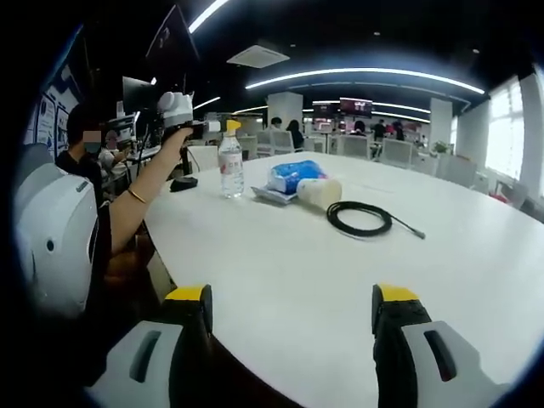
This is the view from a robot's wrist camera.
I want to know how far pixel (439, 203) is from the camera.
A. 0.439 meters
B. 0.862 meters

A

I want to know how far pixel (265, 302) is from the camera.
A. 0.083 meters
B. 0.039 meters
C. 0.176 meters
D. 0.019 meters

C

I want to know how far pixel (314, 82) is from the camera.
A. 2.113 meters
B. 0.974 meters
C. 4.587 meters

C

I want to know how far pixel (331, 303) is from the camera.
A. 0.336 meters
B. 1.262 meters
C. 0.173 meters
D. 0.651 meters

C

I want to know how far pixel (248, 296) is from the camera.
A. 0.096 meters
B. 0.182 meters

B

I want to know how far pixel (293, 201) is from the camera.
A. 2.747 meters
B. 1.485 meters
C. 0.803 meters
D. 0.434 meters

D

